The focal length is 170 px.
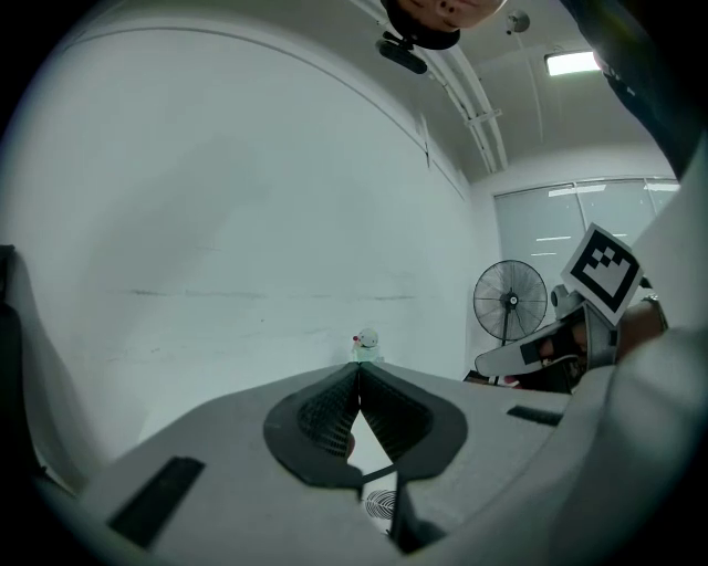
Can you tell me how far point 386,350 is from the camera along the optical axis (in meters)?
0.704

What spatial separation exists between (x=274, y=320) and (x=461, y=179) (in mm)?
2412

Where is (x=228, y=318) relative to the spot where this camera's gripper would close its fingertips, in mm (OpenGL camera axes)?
(-319, -40, -240)

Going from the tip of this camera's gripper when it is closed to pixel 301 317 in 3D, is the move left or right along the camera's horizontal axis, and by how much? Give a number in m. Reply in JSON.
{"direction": "left", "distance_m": 0.165}

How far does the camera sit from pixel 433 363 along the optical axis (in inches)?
39.74

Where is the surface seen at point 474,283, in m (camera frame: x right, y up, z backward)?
(1.360, -0.030, -1.681)

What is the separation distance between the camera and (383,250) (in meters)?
0.697

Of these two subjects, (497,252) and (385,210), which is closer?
(385,210)

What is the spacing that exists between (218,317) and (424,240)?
99.7cm

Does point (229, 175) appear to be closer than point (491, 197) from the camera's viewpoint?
Yes

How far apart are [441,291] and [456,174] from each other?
59.04 inches

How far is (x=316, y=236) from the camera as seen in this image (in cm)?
50.5

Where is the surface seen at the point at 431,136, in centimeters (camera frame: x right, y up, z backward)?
(72.3, 136.0, -119.9)

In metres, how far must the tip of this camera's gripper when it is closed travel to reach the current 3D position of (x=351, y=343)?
0.506

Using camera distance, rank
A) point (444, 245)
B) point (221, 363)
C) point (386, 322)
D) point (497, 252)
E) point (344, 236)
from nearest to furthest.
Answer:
point (221, 363), point (344, 236), point (386, 322), point (444, 245), point (497, 252)

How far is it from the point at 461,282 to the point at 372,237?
1171 millimetres

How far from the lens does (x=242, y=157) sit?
1.147 ft

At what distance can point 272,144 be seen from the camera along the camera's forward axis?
398mm

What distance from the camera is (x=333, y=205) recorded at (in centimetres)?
54.3

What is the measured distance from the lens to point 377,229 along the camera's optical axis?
0.680 m

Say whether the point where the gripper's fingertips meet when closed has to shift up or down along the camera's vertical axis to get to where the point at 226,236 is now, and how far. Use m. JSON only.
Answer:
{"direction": "up", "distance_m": 0.164}

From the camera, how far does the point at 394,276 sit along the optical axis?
2.436 feet

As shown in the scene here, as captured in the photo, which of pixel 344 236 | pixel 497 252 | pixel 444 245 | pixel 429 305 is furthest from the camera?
pixel 497 252

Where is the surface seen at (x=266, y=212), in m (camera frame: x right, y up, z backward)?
(-0.242, 0.186, -0.407)

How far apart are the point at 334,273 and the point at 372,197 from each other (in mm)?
375

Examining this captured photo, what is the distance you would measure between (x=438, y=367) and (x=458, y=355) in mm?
471

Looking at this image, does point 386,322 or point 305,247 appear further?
point 386,322
